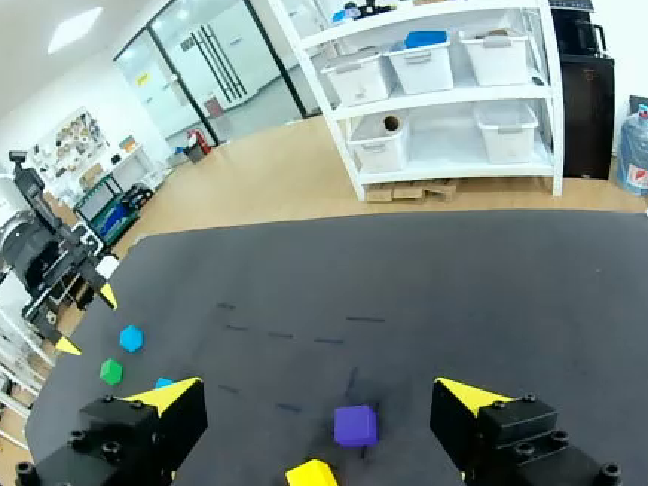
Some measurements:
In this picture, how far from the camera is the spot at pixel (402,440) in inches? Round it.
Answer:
9 inches
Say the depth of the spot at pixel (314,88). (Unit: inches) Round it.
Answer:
57 inches
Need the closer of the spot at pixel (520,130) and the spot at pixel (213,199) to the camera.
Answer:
the spot at pixel (520,130)
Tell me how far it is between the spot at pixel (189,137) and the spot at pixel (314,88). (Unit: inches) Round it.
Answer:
130 inches
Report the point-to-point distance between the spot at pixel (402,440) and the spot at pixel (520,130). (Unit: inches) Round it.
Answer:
57 inches
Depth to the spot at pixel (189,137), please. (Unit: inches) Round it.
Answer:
160 inches
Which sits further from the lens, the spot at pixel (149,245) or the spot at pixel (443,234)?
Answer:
the spot at pixel (149,245)
